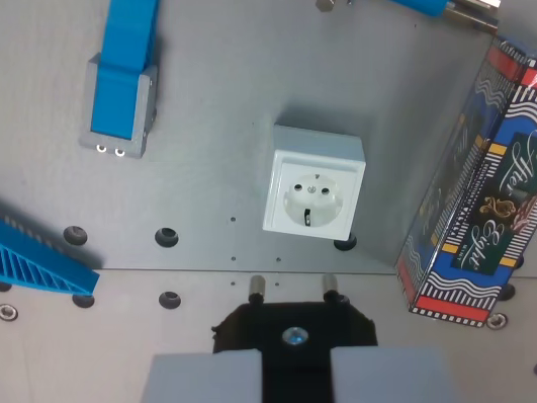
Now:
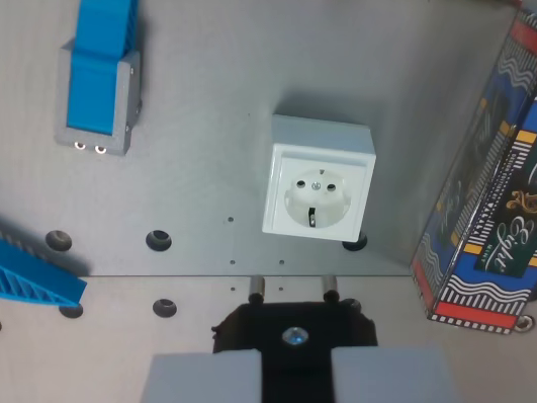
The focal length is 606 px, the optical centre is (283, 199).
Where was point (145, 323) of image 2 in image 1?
[151, 314]
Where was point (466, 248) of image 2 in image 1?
[444, 247]
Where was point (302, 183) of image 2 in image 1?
[299, 187]
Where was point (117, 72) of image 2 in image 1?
[138, 84]
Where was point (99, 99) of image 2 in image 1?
[121, 107]
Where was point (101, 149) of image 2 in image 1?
[120, 152]
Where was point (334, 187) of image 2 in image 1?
[327, 191]
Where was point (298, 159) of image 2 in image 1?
[297, 164]
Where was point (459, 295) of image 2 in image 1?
[437, 290]
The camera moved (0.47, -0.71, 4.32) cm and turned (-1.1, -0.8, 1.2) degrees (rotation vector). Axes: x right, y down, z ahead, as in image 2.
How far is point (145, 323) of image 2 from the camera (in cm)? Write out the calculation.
In image 1: (151, 314)
Lens distortion: small
Corrected for the turn = (151, 314) rotated by (1.1, 0.8, -1.2) degrees = (163, 304)
Parallax in y = 304 - 323 = -19 px
Pixels from centre = 304 - 199 = 105 px
Depth = (focal length × move down - pixels from centre × move ahead) / parallax = (606 × (-0.71) - 105 × 4.32) / (-19) = (-430.26 - 453.6) / (-19) = -883.86 / (-19) = 46.5 cm
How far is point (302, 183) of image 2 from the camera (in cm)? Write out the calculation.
In image 1: (299, 187)
Lens distortion: small
Corrected for the turn = (299, 187) rotated by (1.1, 0.8, -1.2) degrees = (307, 175)
Parallax in y = 175 - 183 = -8 px, too small to triangulate
Estimated depth ≈ 38.1 cm
